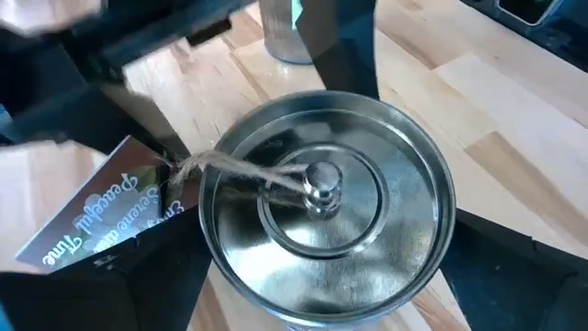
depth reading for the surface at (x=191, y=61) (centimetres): 32.1
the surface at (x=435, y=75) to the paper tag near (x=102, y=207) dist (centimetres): 27.4
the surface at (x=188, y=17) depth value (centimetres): 10.4
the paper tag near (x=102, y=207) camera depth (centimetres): 10.7
